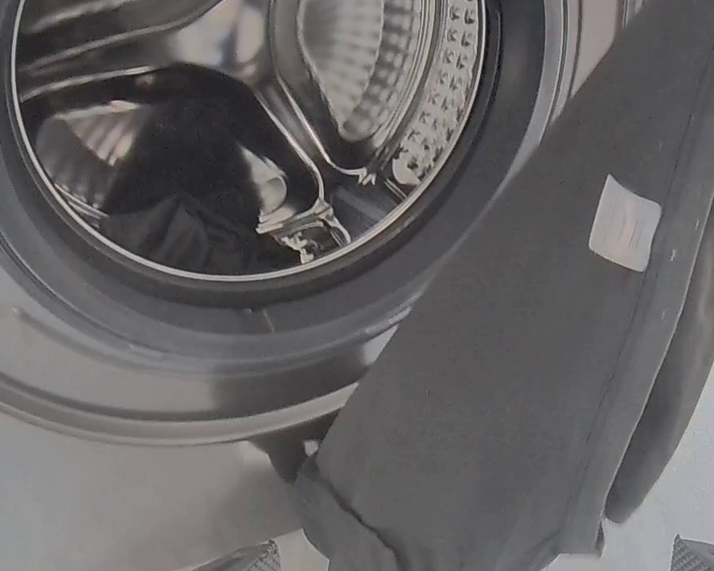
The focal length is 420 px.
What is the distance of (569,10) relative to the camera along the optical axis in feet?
0.666

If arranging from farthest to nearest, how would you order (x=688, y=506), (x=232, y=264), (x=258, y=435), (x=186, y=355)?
(x=688, y=506), (x=232, y=264), (x=258, y=435), (x=186, y=355)

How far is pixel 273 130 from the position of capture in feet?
1.566

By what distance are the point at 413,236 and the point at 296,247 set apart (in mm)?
220

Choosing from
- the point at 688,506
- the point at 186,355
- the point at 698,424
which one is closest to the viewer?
the point at 186,355

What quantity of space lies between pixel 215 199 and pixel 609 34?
1.343ft

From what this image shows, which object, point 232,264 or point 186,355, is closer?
point 186,355

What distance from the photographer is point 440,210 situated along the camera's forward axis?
320mm

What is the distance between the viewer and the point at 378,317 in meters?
0.299

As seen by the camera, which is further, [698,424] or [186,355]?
[698,424]

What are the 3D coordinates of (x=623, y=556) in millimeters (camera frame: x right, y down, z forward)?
(390, 417, 462)

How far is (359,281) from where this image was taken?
13.03 inches

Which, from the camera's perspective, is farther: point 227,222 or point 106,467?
point 227,222

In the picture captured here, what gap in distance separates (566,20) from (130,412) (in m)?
0.349

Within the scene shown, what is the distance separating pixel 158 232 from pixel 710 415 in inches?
50.85

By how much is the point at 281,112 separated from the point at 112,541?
0.444 metres

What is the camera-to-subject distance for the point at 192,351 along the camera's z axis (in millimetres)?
244

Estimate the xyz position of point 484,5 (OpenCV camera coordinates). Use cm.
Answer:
(7.5, -19.3, 24.7)

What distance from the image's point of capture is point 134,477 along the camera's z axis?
26.8 centimetres

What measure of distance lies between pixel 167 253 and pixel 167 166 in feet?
0.425

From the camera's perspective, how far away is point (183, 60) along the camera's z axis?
38.6 cm

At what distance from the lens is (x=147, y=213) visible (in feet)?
1.381

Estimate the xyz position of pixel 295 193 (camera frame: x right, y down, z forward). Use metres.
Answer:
(-0.081, -0.118, 0.548)
